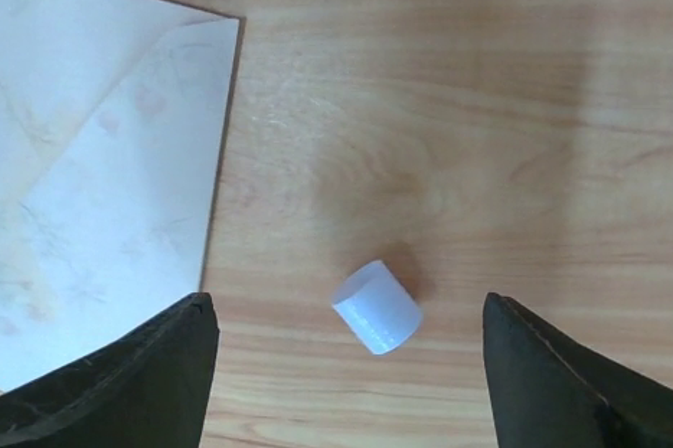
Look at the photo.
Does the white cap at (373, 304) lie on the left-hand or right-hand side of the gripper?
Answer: right
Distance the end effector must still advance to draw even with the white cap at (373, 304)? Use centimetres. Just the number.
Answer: 1.7
